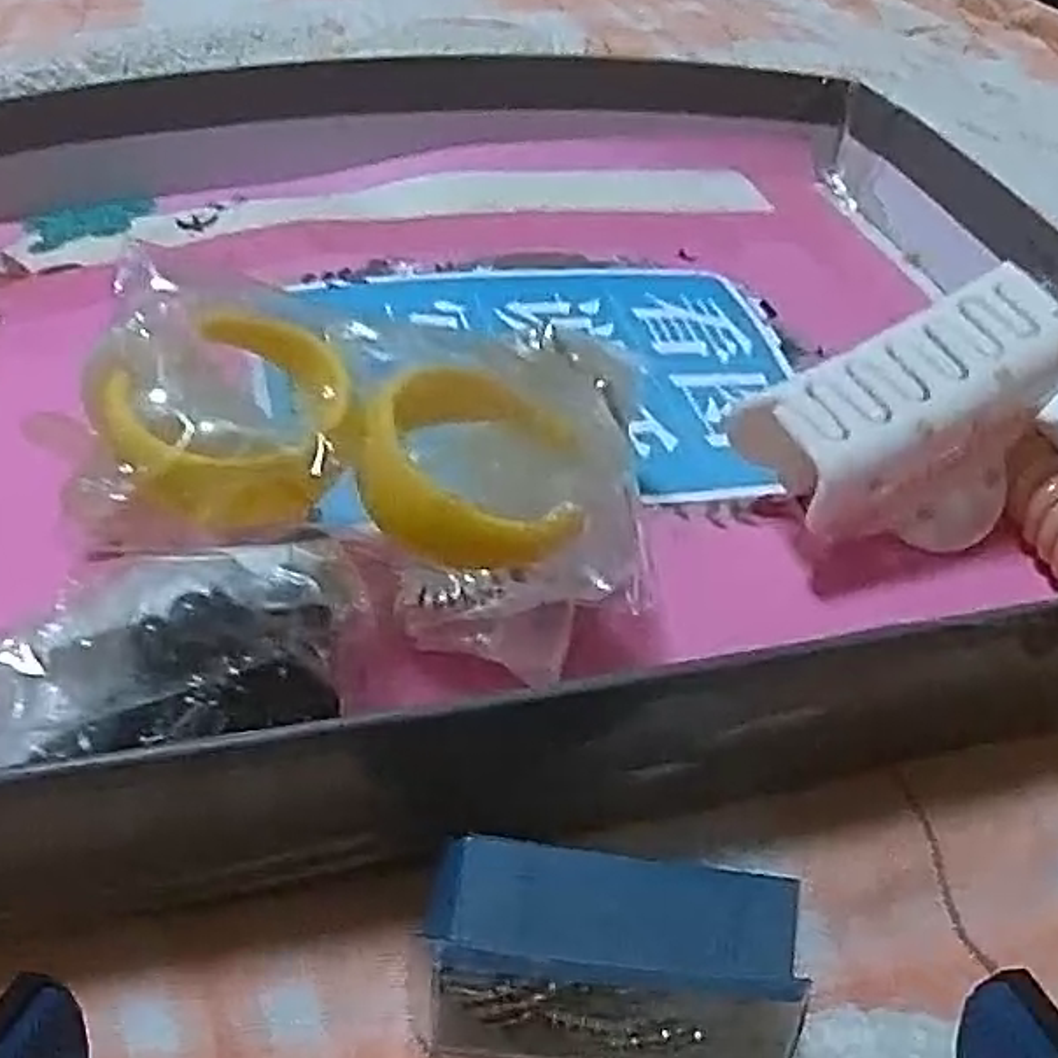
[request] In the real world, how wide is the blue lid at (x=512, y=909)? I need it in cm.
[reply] 1.4
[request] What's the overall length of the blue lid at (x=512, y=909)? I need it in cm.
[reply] 4.3
